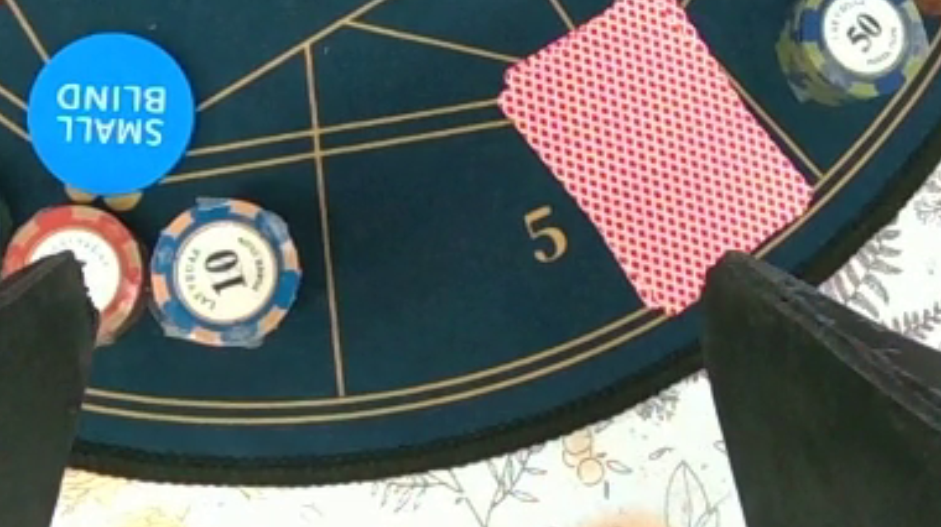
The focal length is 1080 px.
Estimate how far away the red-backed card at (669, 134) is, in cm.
35.1
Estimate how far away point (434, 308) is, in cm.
33.0
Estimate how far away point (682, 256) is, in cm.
33.6
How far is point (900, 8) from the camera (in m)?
0.33
